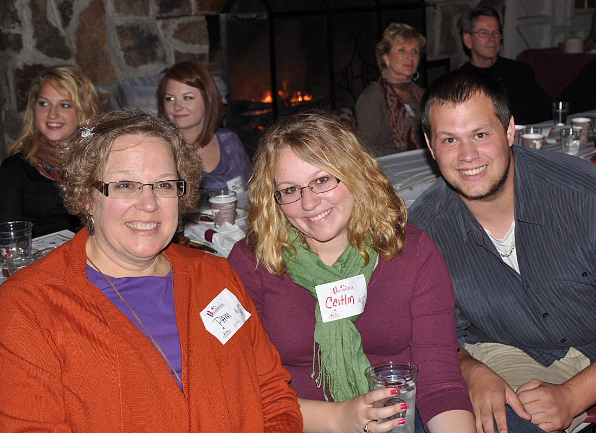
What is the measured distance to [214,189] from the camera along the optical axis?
10.7ft

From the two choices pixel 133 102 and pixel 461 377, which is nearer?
pixel 461 377

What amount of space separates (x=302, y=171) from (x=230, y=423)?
69 cm

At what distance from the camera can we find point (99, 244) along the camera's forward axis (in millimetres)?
1438

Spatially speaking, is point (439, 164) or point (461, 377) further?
point (439, 164)

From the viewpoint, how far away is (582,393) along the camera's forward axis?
1.67 metres

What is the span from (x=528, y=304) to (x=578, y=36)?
718cm

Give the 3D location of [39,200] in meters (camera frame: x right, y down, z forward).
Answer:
(-1.28, -0.08, 2.78)

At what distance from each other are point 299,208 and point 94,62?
302cm

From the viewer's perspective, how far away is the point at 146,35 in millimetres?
4180

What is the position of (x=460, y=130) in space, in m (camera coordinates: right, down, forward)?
(0.51, -0.27, 1.76)

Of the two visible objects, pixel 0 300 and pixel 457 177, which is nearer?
pixel 0 300

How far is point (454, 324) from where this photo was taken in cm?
160

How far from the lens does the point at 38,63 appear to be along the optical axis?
372 centimetres

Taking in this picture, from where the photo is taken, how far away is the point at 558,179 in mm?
1801

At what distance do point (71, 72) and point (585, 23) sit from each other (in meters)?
7.23

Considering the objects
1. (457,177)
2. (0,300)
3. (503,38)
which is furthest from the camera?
(503,38)

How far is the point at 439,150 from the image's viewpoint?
1.82 metres

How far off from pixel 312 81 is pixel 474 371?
3.92 meters

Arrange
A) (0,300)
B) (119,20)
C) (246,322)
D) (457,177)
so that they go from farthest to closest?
1. (119,20)
2. (457,177)
3. (246,322)
4. (0,300)

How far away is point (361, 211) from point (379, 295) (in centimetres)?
25

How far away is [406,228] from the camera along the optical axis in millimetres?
1686

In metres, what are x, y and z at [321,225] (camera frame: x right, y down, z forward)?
(0.06, 0.03, 1.57)
